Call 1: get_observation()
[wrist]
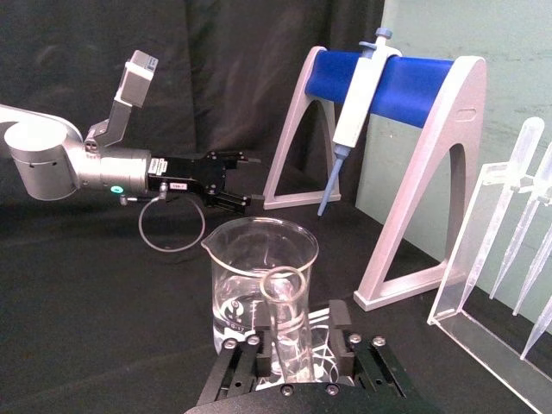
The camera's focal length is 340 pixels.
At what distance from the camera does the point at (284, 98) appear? Depth: 0.895 meters.
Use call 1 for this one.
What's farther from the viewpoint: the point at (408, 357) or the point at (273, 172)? Farther: the point at (273, 172)
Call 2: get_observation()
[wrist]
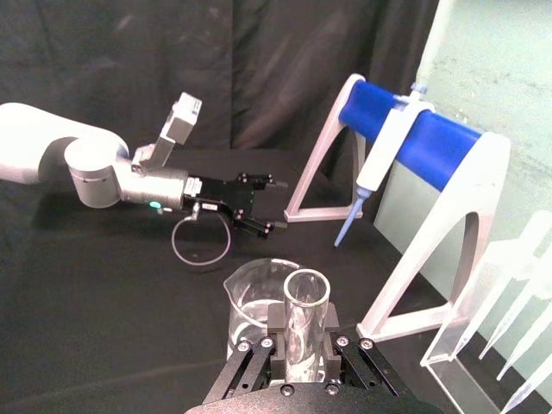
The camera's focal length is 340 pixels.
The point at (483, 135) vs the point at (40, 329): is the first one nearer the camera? Yep
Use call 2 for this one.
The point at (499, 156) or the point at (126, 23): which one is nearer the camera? The point at (499, 156) is closer.
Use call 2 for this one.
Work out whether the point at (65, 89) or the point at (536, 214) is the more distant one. That would be the point at (65, 89).
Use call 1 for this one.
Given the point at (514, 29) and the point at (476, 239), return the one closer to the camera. I'd say the point at (476, 239).
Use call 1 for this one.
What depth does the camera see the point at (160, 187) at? About 0.421 meters.
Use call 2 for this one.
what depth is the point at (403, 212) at It's roughly 0.995 meters from the lens.
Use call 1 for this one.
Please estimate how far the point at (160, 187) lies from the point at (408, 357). Best guess: 0.337 meters.
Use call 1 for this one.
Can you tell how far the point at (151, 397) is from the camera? The depth is 0.283 meters.
